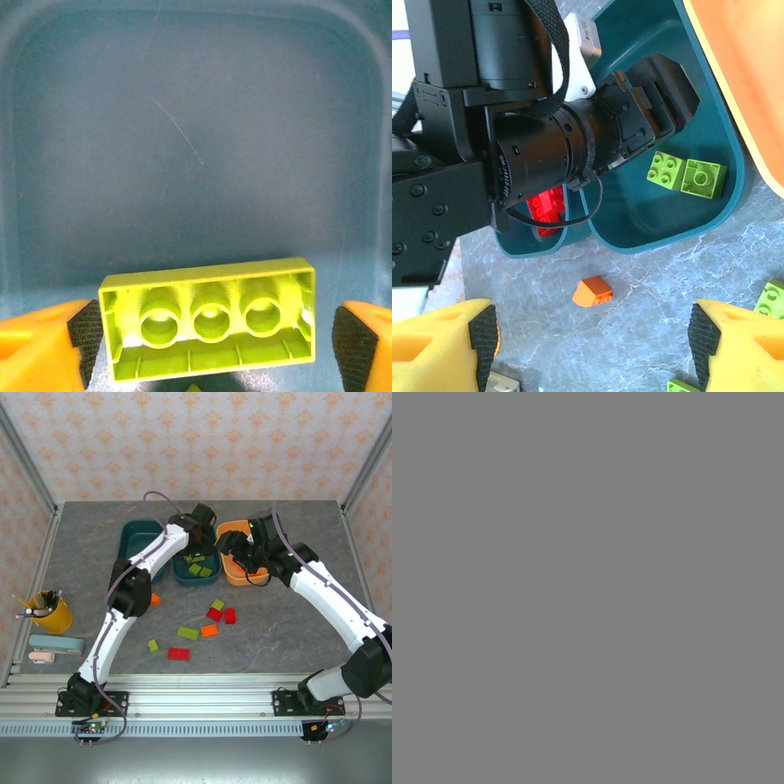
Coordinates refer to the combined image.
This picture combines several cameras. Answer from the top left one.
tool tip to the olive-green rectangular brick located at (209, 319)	1 centimetre.
